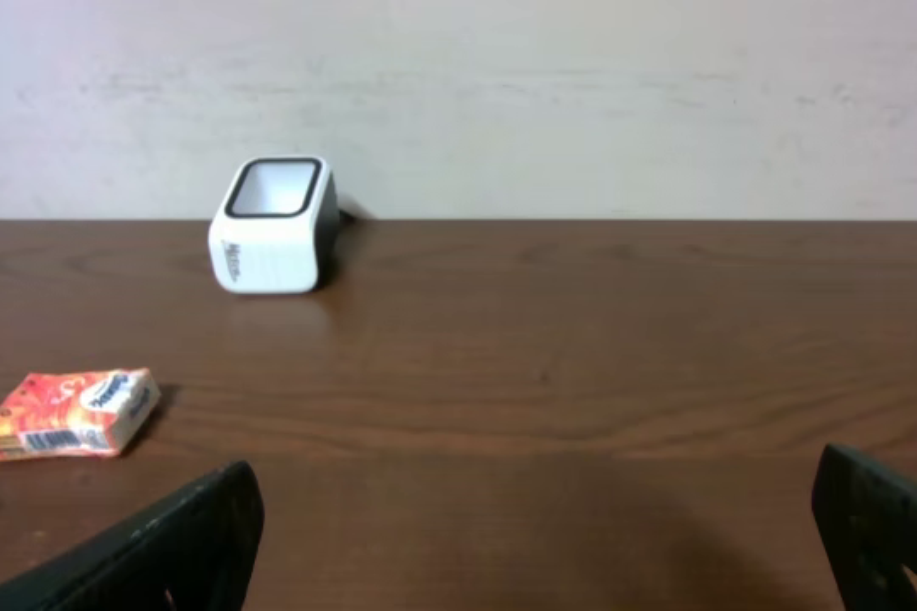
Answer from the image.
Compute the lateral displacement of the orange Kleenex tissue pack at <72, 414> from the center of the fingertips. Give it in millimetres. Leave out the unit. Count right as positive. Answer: -256
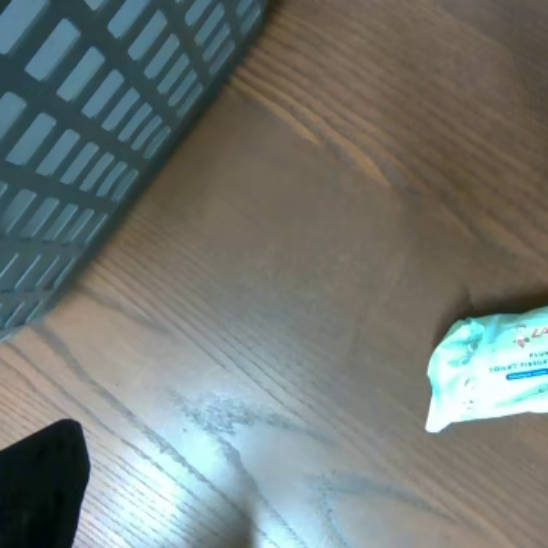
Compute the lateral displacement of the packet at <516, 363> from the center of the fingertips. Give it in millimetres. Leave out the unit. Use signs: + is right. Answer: 136
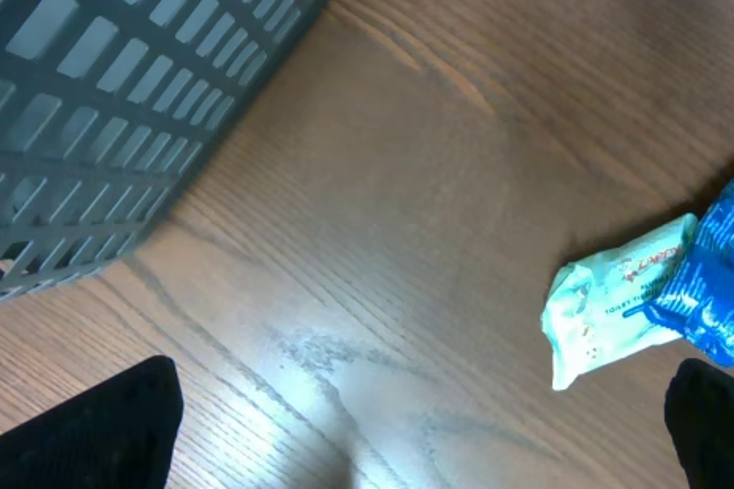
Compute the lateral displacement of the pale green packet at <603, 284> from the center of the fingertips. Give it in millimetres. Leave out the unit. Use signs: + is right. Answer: 119
